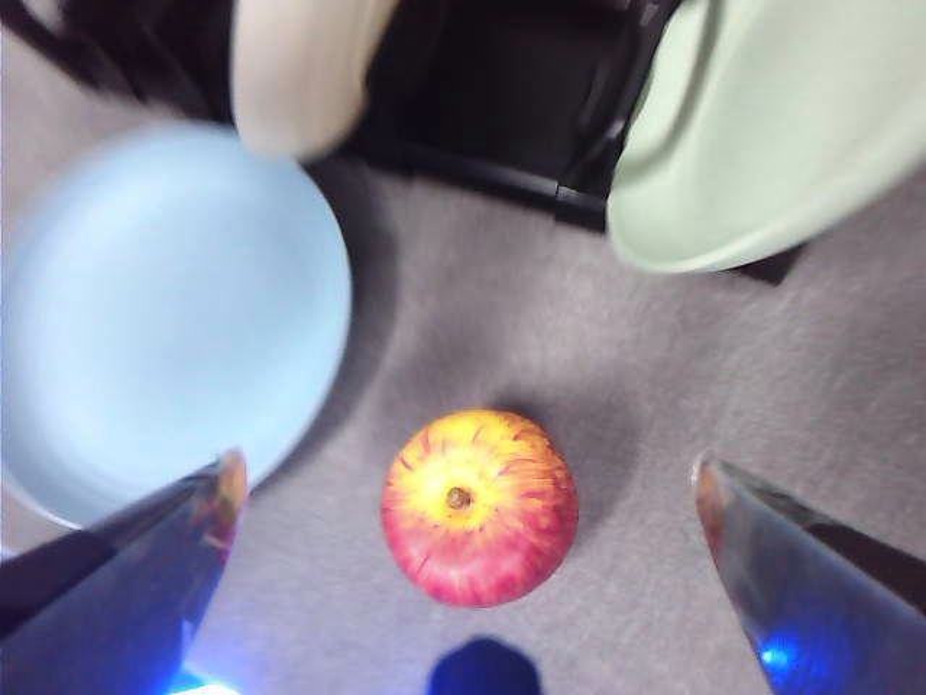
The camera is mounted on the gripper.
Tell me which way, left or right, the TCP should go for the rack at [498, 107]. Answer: right
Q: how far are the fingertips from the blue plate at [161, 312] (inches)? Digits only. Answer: 10.2
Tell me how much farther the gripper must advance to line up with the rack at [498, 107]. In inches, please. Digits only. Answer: 8.9
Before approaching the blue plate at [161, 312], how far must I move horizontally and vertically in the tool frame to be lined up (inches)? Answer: 6.3 to the left and 1.3 down
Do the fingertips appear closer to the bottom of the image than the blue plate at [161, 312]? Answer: yes
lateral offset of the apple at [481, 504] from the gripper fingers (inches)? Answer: 0.1 to the right
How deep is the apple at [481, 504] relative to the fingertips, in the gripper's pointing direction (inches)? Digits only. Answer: 2.8
